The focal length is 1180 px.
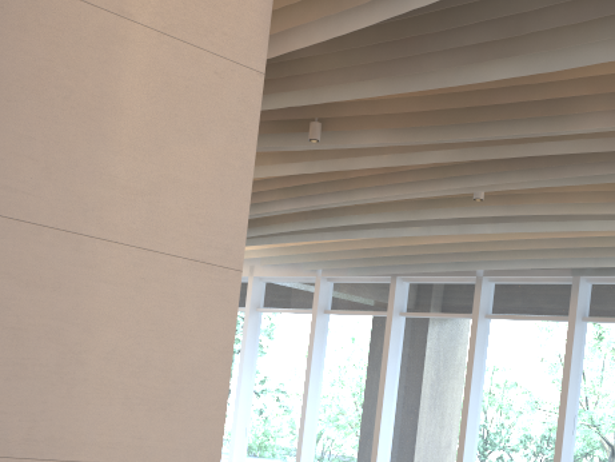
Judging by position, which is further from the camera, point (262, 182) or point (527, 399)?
point (527, 399)

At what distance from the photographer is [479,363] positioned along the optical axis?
15511mm

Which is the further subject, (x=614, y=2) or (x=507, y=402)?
(x=507, y=402)

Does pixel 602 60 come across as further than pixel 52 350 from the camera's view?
Yes

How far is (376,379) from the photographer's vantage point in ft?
54.6

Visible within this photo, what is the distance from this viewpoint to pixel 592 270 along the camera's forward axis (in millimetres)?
14530

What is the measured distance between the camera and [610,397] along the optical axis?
14334mm

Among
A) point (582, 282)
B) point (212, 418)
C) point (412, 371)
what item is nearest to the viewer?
point (212, 418)

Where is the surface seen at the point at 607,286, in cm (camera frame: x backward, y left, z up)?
(-1466, -361, -69)

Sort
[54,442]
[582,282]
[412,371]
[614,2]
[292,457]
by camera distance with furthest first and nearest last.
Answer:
[292,457] → [412,371] → [582,282] → [614,2] → [54,442]

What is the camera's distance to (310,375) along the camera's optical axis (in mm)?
17184

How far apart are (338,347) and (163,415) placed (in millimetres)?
13855

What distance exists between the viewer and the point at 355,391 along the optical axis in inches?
664

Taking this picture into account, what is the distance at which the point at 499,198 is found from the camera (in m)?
11.2

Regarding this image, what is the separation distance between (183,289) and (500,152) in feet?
19.1

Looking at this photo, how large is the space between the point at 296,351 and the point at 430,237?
3.64m

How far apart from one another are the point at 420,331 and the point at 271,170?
6386 millimetres

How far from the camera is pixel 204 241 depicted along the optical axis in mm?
3590

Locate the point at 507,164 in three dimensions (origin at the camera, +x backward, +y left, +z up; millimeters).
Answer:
(-9788, -1592, 513)

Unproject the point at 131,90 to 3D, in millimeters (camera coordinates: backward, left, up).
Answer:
(-3391, 500, 396)

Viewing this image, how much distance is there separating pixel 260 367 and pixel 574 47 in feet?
39.3

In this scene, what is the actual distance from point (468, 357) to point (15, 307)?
12.8m

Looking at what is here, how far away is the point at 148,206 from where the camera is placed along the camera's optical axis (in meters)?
3.43
